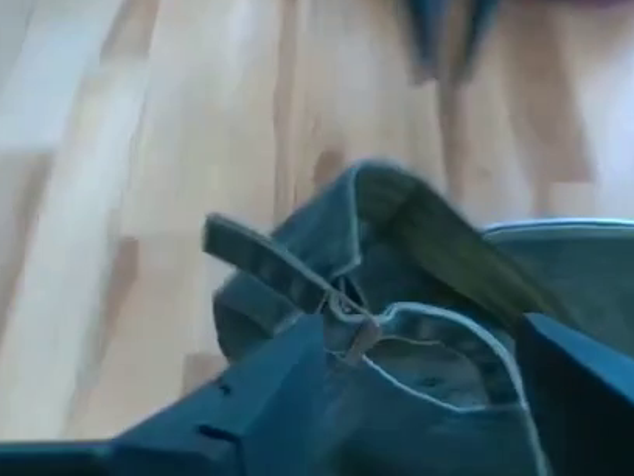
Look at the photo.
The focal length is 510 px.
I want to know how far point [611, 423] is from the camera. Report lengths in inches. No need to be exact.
3in.
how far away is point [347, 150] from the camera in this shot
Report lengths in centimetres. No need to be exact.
29cm.
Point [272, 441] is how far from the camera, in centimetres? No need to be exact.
It's 7cm away.
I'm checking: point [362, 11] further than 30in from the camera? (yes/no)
no
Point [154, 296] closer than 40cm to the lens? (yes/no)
yes
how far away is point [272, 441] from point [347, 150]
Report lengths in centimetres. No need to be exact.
They're about 24cm apart.
